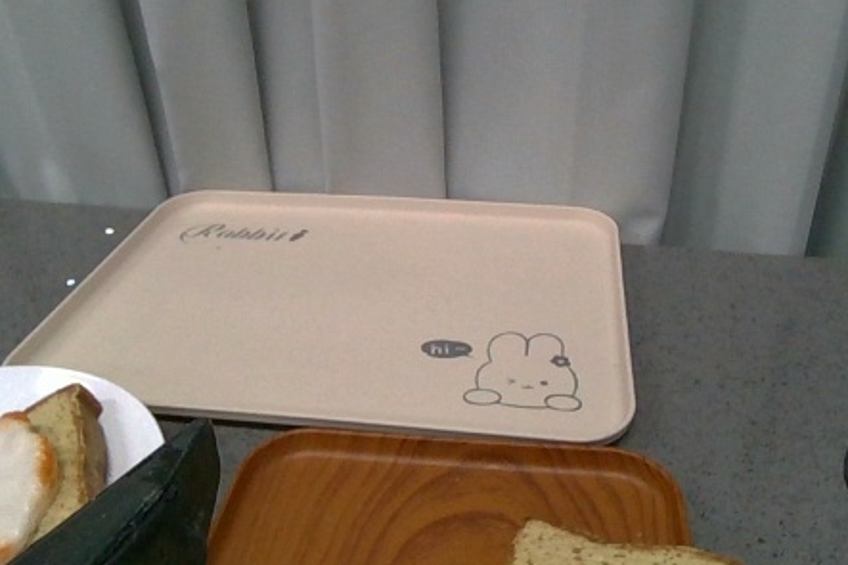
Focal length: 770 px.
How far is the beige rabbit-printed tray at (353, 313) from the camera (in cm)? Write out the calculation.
Actual size ≈ 37.6 cm
Opposite edges: (72, 293), (626, 328)
Apparent size = √((626 - 72)² + (328 - 293)²) = 555 px
Distance from the camera = focal length · actual size / apparent size = 770 · 37.6 / 555 = 52.2 cm
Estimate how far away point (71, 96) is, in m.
0.603
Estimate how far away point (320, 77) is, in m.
0.567
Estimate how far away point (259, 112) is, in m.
0.609
